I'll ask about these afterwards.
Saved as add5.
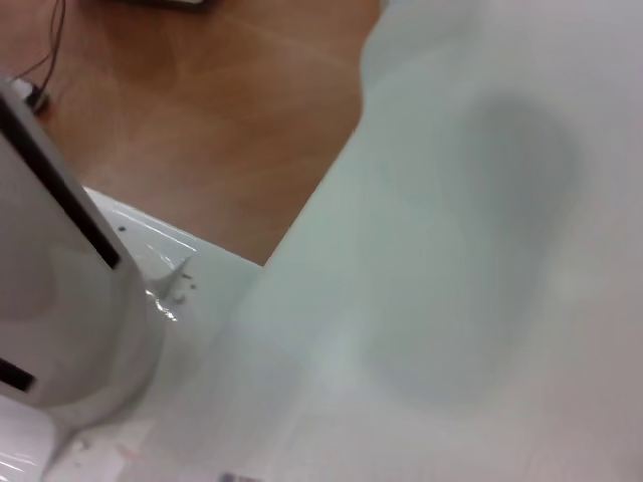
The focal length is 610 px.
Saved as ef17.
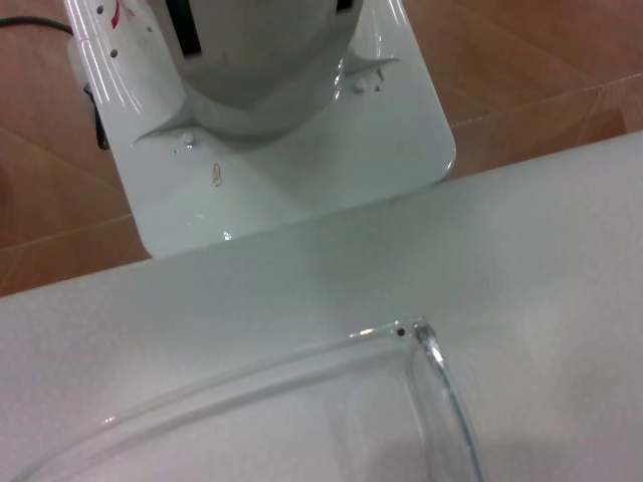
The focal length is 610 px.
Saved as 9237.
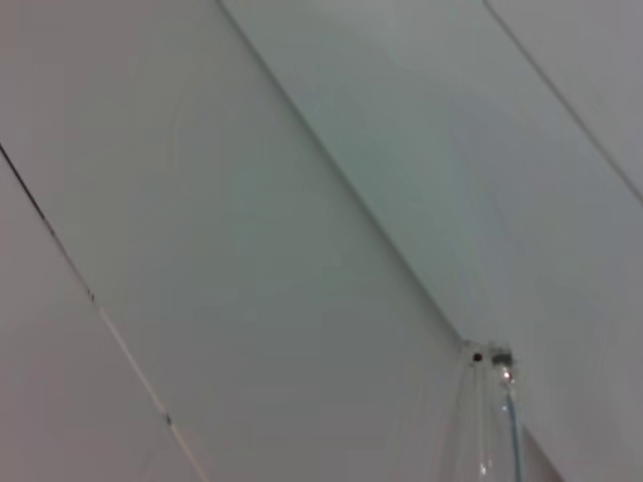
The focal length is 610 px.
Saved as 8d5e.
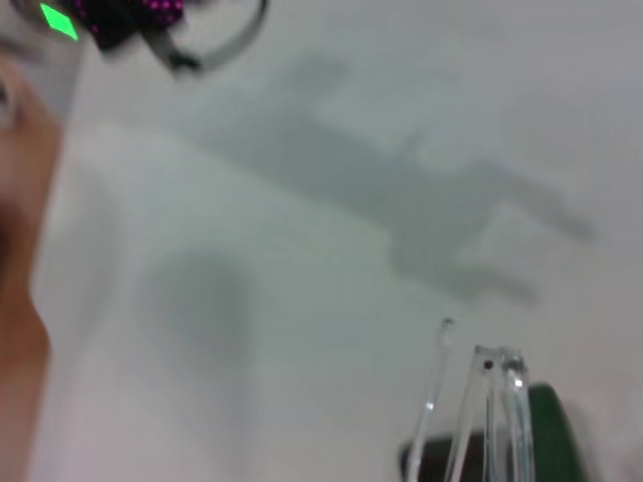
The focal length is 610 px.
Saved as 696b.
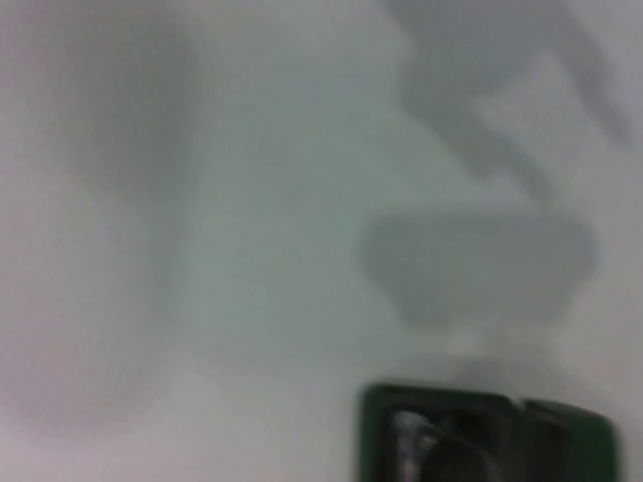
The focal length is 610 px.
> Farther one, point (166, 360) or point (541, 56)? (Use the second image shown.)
Point (541, 56)
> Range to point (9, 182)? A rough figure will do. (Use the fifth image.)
Around 23 cm
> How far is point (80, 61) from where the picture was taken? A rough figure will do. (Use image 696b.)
Around 24 cm
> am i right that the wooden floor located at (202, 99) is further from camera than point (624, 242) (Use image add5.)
Yep
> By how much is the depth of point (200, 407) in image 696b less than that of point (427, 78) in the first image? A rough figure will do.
11 cm
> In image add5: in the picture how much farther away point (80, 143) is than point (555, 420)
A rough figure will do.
Around 75 cm
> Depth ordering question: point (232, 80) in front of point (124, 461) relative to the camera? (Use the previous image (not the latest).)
Nope
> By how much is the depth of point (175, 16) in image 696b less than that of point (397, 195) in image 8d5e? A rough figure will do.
15 cm
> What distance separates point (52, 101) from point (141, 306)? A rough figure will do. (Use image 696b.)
Around 9 cm
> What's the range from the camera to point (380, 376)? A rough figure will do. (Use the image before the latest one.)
Around 33 cm
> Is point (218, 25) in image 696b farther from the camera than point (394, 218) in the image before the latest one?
Nope
